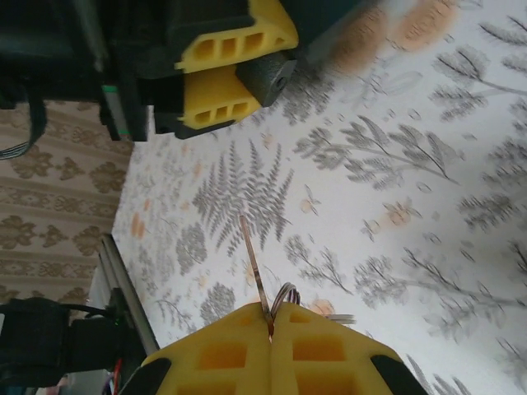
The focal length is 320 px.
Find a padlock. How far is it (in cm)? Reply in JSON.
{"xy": [268, 76], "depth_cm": 16.6}
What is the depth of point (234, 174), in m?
0.283
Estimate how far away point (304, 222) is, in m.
0.202
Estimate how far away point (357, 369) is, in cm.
5.9
